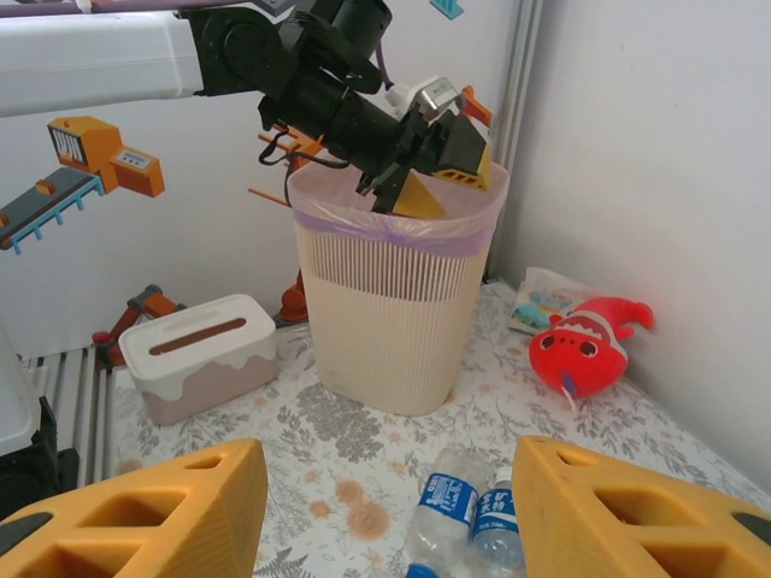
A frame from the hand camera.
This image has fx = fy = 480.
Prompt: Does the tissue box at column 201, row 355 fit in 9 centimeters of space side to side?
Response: No.

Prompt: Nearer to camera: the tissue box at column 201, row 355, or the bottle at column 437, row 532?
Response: bottle

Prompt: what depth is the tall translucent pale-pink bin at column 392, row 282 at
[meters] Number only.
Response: 0.506

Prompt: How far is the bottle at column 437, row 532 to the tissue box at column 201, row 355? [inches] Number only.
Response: 14.0

